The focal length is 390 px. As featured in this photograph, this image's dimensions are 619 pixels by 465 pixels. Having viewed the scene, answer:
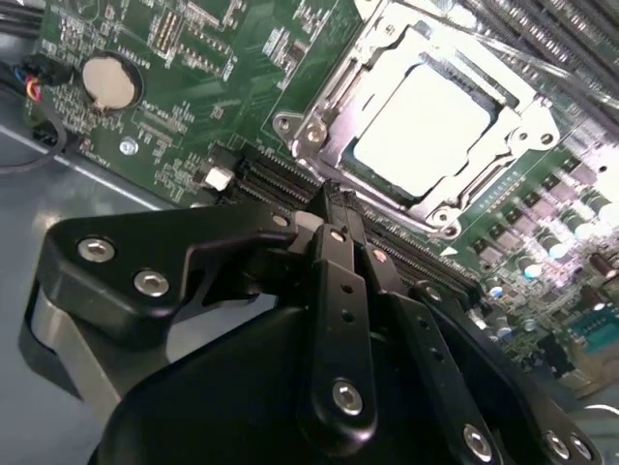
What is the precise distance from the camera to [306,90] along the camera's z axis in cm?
15.2

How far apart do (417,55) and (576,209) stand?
10.7 cm

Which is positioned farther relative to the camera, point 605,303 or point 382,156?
point 605,303

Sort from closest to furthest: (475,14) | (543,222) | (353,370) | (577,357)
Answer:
(353,370) → (475,14) → (543,222) → (577,357)

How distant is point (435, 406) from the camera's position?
0.069 meters

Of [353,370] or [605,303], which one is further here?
[605,303]

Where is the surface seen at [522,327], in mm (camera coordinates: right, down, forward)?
(123, 56, 218)

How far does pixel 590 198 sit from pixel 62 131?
228 millimetres

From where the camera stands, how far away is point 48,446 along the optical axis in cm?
24.6

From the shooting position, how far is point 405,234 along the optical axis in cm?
18.6

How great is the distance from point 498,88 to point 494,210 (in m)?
0.057

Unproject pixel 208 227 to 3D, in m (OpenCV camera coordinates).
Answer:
(-0.024, -0.001, 0.093)

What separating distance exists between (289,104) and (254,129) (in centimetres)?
1.8

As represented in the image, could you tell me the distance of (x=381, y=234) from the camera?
0.185 metres

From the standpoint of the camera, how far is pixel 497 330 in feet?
0.687

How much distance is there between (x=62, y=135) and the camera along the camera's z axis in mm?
152

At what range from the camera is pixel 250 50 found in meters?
0.145

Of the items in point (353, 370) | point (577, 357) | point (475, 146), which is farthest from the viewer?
point (577, 357)

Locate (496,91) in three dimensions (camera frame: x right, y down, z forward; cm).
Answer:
(7.3, -5.3, 14.6)

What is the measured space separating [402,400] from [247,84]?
126 mm

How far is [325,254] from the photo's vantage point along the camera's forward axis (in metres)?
0.107

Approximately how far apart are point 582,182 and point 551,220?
0.073 feet

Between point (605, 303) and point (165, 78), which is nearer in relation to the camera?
point (165, 78)
